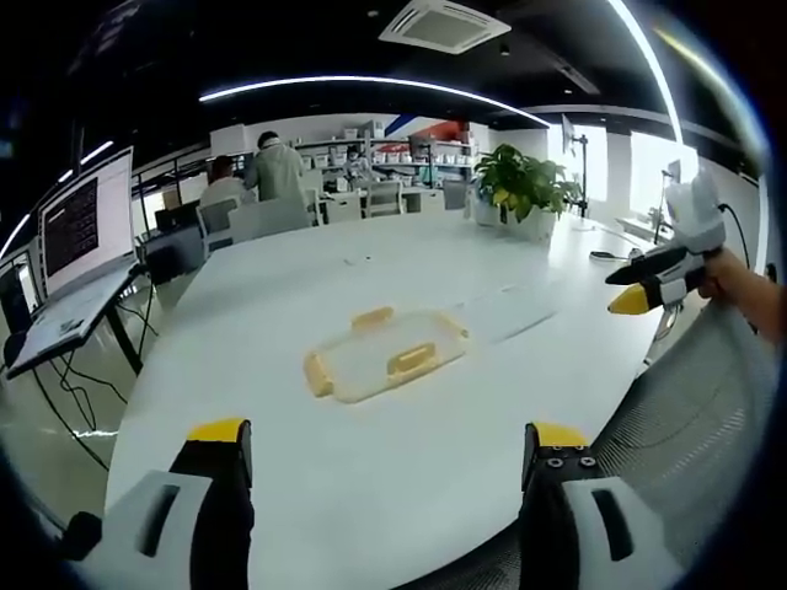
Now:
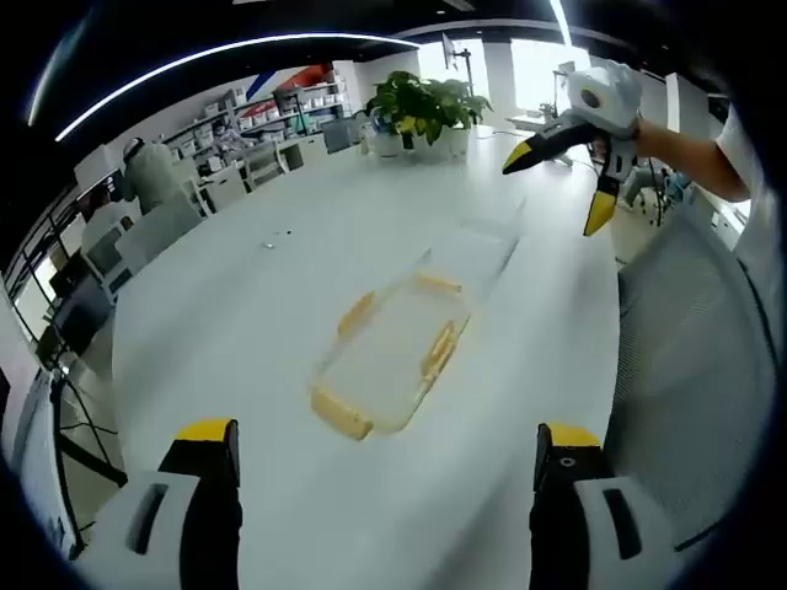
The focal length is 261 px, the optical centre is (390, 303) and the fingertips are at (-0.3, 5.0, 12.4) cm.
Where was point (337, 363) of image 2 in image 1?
[340, 347]
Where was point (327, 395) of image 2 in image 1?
[318, 362]
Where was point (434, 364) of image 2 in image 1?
[404, 370]
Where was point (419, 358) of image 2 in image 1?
[388, 358]
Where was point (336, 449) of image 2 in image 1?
[299, 396]
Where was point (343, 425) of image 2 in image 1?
[314, 384]
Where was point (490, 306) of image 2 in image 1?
[483, 355]
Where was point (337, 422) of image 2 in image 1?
[312, 380]
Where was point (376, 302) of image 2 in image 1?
[394, 319]
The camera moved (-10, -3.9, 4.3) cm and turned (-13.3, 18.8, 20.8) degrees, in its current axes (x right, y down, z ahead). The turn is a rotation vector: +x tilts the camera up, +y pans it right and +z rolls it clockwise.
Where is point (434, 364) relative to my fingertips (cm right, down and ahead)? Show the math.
Same point in image 1: (404, 370)
Lens distortion: small
Without the rotation = (404, 370) rotated by (13.3, -18.8, -20.8) degrees = (331, 316)
Parallax in x = 331 - 434 = -103 px
Pixels from centre = 331 - 390 = -59 px
Depth = (focal length * move right - pixels from centre * move ahead) / parallax = (261 * (-10) - (-59) * 4.3) / (-103) = (-2610 - (-253.7)) / (-103) = -2356.3 / (-103) = 22.9 cm
Right of the camera ≈ 4.0 cm
Down from the camera ≈ 5.5 cm
From the fingertips = (right, down, depth) - fingertips = (4.0, 5.5, 22.9) - (-0.3, 5.0, 12.4) = (4.3, 0.5, 10.5) cm
Between the fingers? no
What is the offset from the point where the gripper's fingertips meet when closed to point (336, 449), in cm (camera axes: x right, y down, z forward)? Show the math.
Same point in image 1: (299, 396)
Lens distortion: noticeable, but triangulation still works here
Without the rotation = (299, 396) rotated by (13.3, -18.8, -20.8) degrees = (235, 386)
Parallax in x = 235 - 336 = -101 px
Pixels from centre = 235 - 390 = -155 px
Depth = (focal length * move right - pixels from centre * move ahead) / parallax = (261 * (-10) - (-155) * 4.3) / (-101) = (-2610 - (-666.5)) / (-101) = -1943.5 / (-101) = 19.2 cm
Right of the camera ≈ -4.6 cm
Down from the camera ≈ 12.3 cm
From the fingertips = (right, down, depth) - fingertips = (-4.6, 12.3, 19.2) - (-0.3, 5.0, 12.4) = (-4.3, 7.3, 6.8) cm
Between the fingers? no
